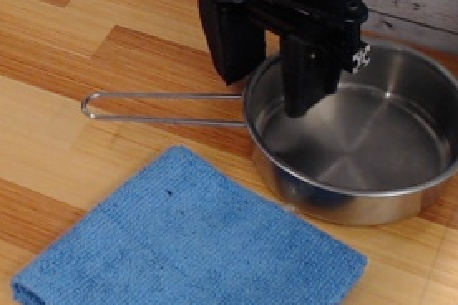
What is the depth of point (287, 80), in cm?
44.4
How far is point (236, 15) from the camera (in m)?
0.470
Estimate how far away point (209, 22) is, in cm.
47.1
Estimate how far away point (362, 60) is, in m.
0.422
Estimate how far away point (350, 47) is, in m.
0.417
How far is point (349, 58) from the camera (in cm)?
41.6
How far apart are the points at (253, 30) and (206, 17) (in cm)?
2.7
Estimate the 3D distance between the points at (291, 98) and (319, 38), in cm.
3.7
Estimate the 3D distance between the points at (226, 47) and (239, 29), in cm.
1.1
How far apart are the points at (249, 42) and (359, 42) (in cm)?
7.5
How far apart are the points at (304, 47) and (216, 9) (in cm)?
5.3
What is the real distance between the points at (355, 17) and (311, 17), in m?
0.026
